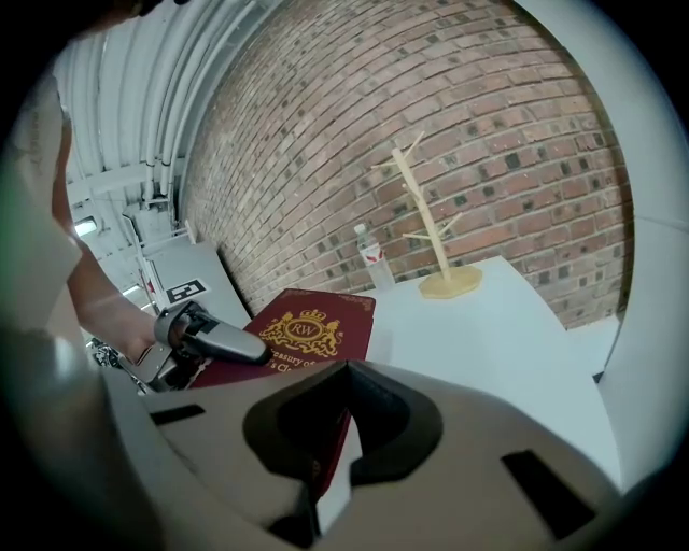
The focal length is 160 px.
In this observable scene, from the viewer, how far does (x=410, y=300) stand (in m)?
0.391

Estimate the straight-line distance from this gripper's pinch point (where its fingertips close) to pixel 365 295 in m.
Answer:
0.483

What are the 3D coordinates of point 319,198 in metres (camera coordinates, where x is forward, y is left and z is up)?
(0.582, 0.113, 0.316)

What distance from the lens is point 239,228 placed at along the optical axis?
36.39 inches

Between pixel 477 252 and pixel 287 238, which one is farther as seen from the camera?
pixel 287 238

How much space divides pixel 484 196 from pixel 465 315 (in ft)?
1.150

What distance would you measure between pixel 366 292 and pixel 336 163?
0.479 meters

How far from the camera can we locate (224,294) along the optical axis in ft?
3.642

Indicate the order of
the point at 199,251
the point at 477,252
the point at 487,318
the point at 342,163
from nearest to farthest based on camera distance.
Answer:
the point at 487,318
the point at 477,252
the point at 342,163
the point at 199,251

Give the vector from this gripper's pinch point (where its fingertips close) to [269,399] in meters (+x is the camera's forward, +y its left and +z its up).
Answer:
(-0.050, 0.027, 0.002)

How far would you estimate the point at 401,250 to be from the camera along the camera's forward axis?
0.520 m

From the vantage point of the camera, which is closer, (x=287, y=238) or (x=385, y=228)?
(x=385, y=228)

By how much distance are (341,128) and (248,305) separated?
1439 millimetres

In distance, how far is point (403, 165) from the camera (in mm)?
301

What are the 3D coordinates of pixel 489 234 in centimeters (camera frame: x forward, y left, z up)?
(36.9, -40.0, 13.2)

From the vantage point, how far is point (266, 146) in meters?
0.586

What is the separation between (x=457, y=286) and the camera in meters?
0.319

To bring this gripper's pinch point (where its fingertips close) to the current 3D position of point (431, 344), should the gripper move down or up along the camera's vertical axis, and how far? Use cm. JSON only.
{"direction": "down", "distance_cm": 4.7}

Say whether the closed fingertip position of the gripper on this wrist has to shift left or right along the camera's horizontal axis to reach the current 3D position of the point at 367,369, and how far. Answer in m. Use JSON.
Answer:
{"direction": "right", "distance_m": 0.018}

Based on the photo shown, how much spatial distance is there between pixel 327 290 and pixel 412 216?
1.571 ft

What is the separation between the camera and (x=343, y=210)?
558 mm

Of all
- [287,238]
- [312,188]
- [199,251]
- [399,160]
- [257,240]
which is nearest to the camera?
[399,160]

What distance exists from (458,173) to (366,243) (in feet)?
1.089

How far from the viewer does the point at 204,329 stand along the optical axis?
0.450 ft

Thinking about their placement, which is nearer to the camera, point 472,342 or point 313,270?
point 472,342

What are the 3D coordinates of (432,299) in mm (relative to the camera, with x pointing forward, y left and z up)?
(345, -190, -44)

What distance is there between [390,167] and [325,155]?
24.3 cm
